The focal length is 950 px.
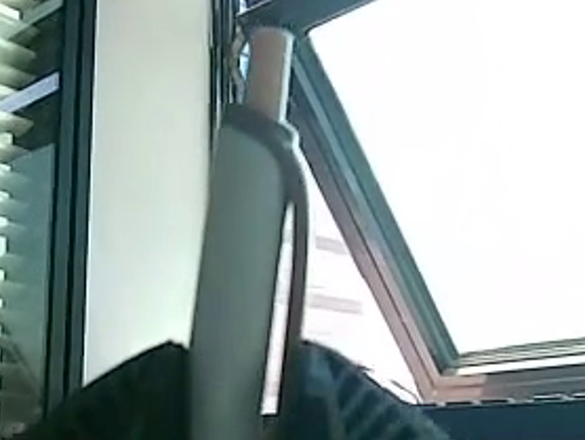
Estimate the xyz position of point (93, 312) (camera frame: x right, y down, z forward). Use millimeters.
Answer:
(-168, 78, 803)

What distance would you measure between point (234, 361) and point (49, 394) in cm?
69.4

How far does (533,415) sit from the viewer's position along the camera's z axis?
1.476 ft

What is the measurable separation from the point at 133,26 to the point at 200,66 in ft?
0.273

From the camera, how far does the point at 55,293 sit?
2.593 feet

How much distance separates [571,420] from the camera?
43.9 cm

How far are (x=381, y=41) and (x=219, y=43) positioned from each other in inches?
6.62

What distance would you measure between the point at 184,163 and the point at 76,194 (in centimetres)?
12.5

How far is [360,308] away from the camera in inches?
41.52

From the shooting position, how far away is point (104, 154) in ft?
2.761

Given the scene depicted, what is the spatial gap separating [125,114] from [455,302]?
40.8cm

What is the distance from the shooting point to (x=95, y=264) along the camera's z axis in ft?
2.673

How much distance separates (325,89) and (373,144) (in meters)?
0.077

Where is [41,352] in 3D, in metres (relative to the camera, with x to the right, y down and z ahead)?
(-0.211, 0.111, 0.798)

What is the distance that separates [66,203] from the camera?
0.809 meters

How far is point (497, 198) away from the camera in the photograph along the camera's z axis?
0.927 m

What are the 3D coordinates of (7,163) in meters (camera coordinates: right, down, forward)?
(-0.244, -0.049, 0.809)

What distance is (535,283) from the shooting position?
3.097ft
